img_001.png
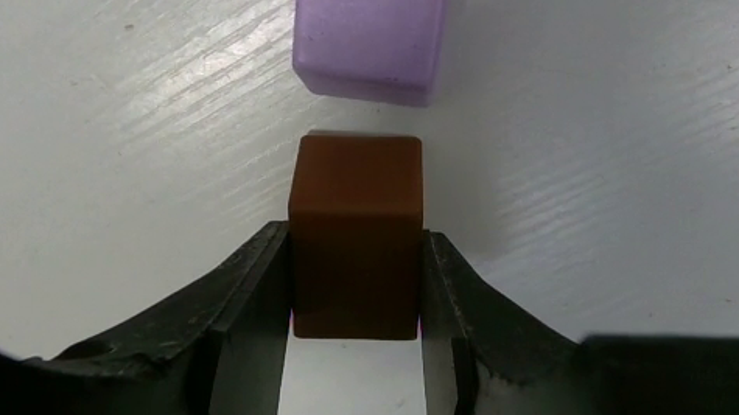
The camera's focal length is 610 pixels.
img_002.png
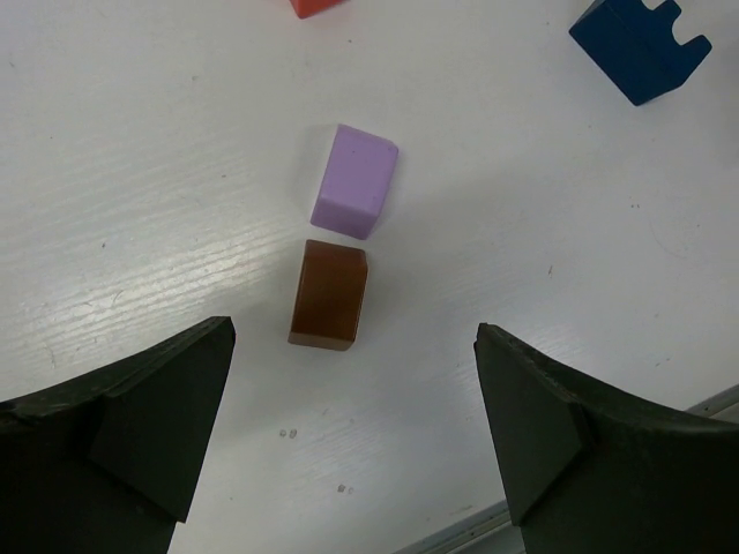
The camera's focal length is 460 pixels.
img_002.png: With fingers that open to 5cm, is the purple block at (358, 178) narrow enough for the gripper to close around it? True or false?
True.
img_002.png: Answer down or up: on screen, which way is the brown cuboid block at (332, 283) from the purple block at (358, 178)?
down
